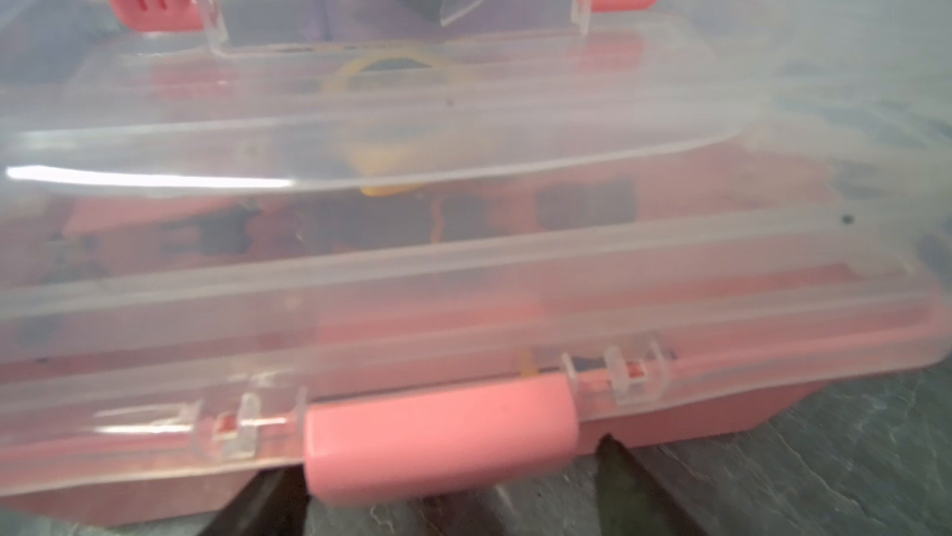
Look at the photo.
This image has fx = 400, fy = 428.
In the plane at right angles to the fingers, the tool must move to align with the latch by 3 mm to the left and 28 mm up.
The camera sees the latch at a depth of 72 mm.
